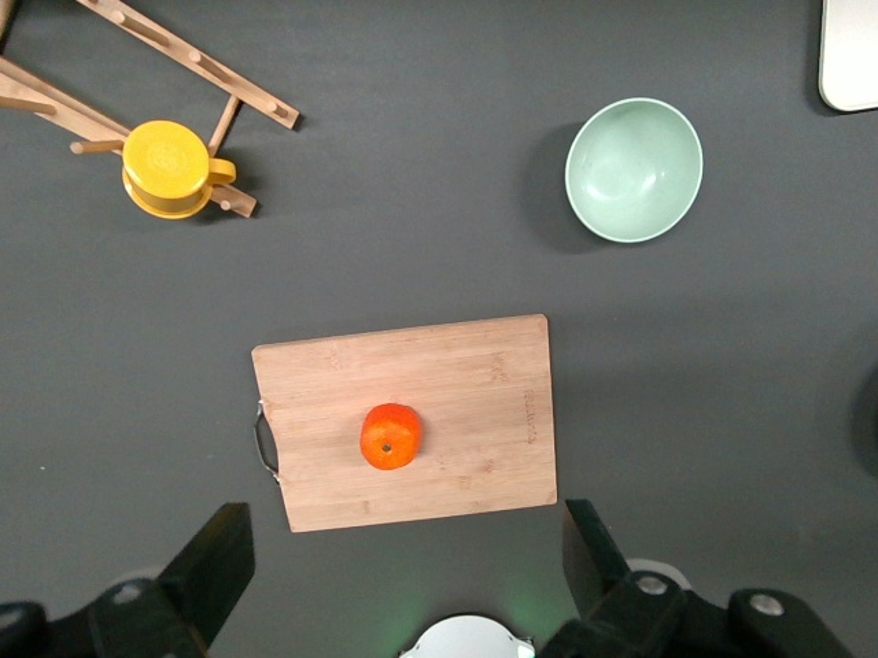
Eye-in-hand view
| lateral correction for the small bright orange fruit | Left. |
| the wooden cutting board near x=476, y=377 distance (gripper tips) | 17.6 inches. |
